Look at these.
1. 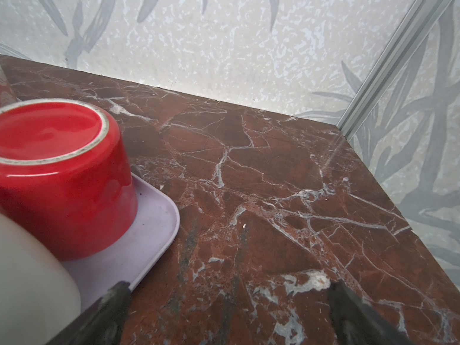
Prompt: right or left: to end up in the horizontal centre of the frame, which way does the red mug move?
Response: Right

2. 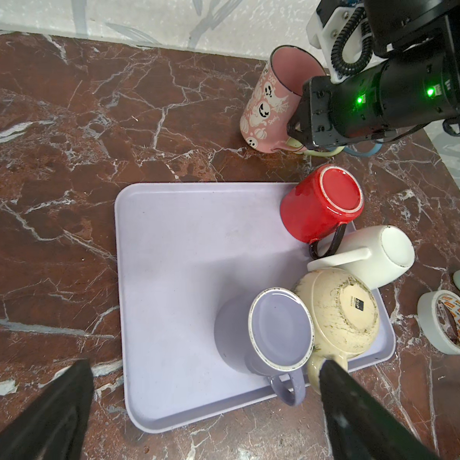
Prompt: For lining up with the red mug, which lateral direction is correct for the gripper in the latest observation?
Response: Right

